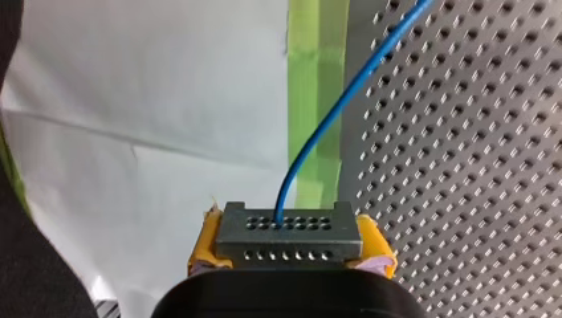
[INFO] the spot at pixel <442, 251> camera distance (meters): 0.379
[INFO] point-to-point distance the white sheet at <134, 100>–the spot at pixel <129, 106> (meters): 0.011
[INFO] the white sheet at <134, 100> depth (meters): 0.420
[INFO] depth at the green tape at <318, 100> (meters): 0.357
